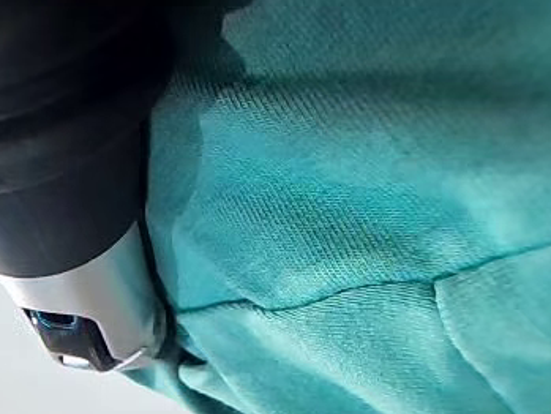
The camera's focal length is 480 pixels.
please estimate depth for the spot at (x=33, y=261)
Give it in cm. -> 6.2 cm
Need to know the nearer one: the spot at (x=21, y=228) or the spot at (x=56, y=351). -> the spot at (x=21, y=228)
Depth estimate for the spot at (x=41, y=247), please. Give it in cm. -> 6.1 cm
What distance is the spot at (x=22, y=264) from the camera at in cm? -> 6.1 cm
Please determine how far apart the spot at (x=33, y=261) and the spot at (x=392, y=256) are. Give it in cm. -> 4.9 cm
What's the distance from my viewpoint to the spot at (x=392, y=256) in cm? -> 6.8 cm
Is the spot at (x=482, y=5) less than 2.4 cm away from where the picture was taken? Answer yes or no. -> no
